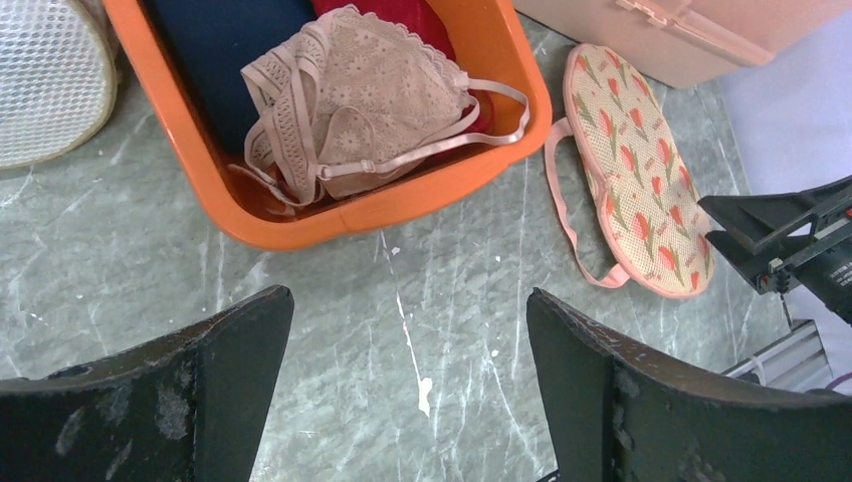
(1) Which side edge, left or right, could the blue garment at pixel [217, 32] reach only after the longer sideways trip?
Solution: right
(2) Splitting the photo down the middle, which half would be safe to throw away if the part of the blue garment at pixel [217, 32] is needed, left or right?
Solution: right
